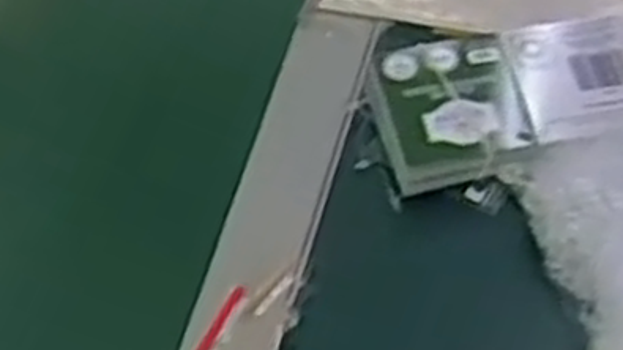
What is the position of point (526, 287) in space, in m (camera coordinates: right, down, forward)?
(0.095, 0.050, 0.540)

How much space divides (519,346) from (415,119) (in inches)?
4.66

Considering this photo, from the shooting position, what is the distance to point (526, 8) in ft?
2.04

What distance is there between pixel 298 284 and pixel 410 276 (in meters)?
0.05

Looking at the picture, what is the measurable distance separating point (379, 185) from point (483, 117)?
0.194 ft

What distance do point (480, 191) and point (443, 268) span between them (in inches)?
1.67

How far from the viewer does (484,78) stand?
579 millimetres

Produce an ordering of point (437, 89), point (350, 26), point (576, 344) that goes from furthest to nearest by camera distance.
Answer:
point (350, 26) > point (437, 89) > point (576, 344)

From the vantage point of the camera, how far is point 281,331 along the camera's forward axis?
1.785ft

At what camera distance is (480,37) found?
59.8 centimetres

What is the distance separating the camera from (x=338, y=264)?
559mm

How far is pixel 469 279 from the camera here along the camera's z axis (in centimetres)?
54.5

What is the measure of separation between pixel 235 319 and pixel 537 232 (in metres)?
0.14

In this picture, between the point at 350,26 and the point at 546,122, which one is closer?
the point at 546,122

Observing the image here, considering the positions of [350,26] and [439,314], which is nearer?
[439,314]

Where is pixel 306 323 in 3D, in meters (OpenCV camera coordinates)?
(-0.002, 0.066, 0.544)

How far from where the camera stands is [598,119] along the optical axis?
0.56m

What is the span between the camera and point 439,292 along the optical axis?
0.54 meters

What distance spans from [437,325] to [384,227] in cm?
5.9

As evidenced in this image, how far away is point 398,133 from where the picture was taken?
56.6 cm

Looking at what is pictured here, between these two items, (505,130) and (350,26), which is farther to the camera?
(350,26)

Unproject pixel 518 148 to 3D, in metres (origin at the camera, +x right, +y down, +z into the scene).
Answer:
(0.095, -0.012, 0.556)

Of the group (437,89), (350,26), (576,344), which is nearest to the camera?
(576,344)
